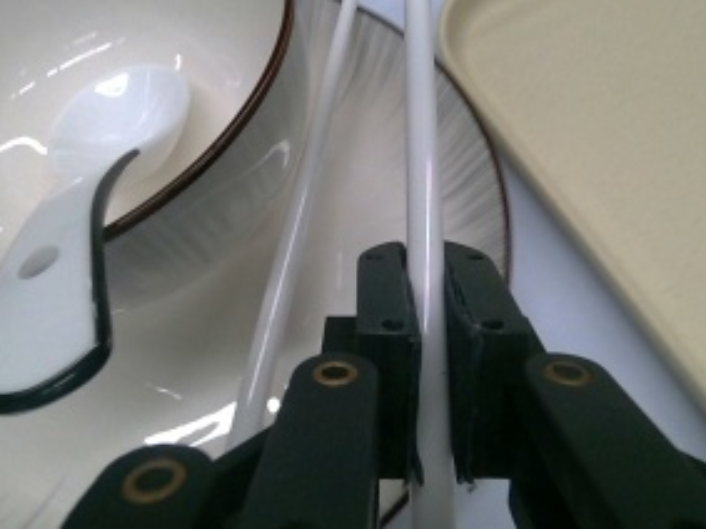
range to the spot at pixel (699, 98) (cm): 16.8
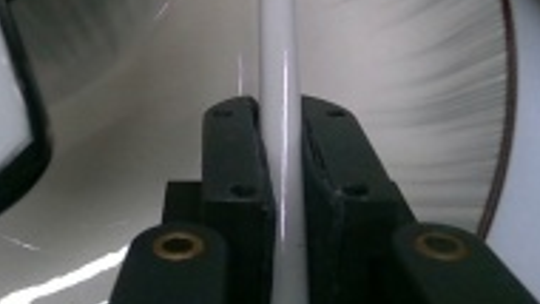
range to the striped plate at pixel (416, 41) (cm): 12.7
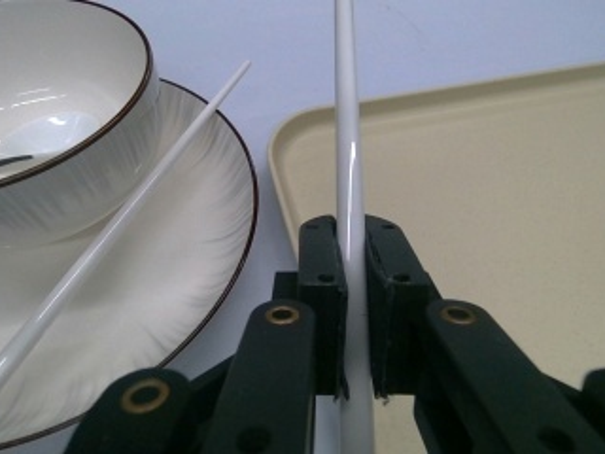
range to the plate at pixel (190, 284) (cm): 17.3
